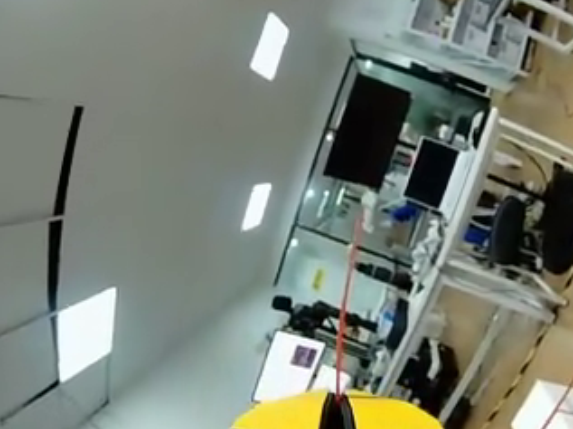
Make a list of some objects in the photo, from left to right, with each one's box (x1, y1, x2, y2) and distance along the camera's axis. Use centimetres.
1. black monitor: [251, 329, 325, 402]; 245.7 cm
2. black monitor: [324, 76, 410, 190]; 212.1 cm
3. black monitor: [403, 138, 459, 210]; 203.8 cm

